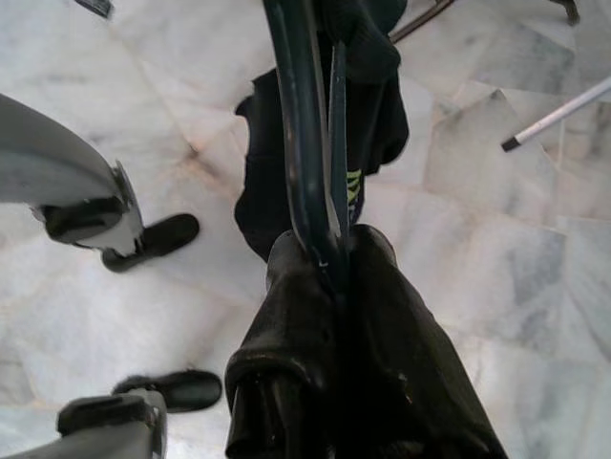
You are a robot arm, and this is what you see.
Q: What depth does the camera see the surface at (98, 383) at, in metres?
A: I'd estimate 0.687 metres.
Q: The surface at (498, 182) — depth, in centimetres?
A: Roughly 87.2 centimetres from the viewpoint.
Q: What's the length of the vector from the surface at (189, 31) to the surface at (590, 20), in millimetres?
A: My estimate is 1019 millimetres.
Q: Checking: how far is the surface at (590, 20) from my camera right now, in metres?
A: Depth: 0.995 metres.
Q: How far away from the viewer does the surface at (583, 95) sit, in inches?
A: Its depth is about 30.7 inches.
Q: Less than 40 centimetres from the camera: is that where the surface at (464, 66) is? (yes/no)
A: No.
